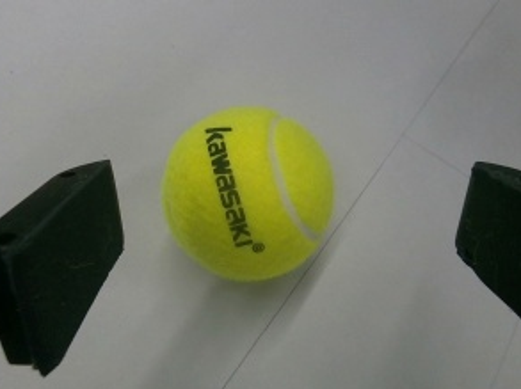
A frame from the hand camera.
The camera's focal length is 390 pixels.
Relative to the camera, the fuzzy yellow ball sits at a depth of 12.3cm.
Measured across, the fuzzy yellow ball comes to 6.1cm.
